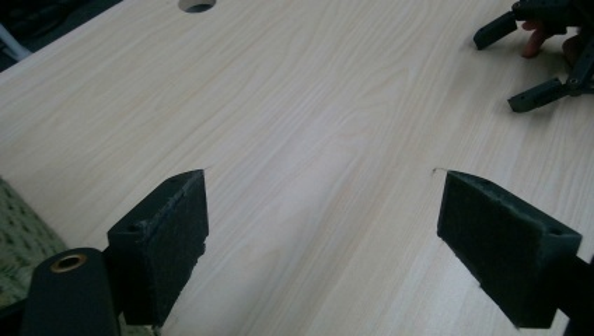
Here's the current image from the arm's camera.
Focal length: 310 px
Of the two, the spot at (460, 300) and the basket @ (17, 237), which is closest to the camera?
the basket @ (17, 237)
Find which of the spot at (107, 185) and the spot at (395, 283) lies farther from the camera.
the spot at (107, 185)
Does the spot at (126, 277) fall at a range of less than 3 cm from the camera?
no
